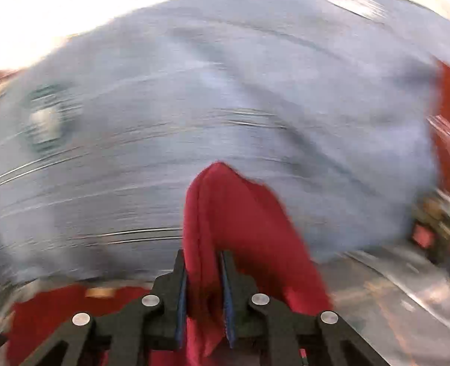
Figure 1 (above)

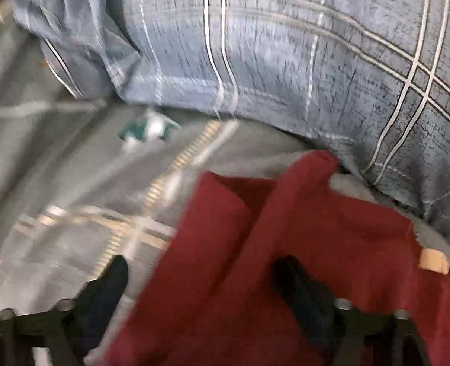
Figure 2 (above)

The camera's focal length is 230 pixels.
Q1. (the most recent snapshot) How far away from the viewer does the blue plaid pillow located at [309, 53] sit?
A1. 12.8 cm

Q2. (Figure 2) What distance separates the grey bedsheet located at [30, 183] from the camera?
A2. 15.6 cm

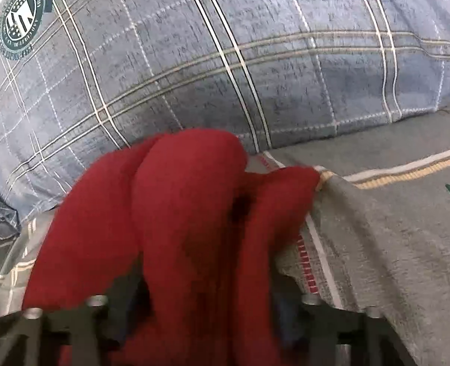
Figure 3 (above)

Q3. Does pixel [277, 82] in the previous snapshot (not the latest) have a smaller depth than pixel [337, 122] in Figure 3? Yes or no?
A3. Yes

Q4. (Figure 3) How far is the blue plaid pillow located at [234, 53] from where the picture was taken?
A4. 18.1 cm

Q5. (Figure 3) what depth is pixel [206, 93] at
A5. 20.5 cm

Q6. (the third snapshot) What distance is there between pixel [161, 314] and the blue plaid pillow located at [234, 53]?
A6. 20.2 cm

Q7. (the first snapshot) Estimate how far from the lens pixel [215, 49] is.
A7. 30.5 cm

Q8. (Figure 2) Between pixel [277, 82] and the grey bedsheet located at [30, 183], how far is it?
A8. 23.5 cm

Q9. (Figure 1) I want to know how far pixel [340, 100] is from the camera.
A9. 30.7 cm

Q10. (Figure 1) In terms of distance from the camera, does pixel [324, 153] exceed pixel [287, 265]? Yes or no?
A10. Yes

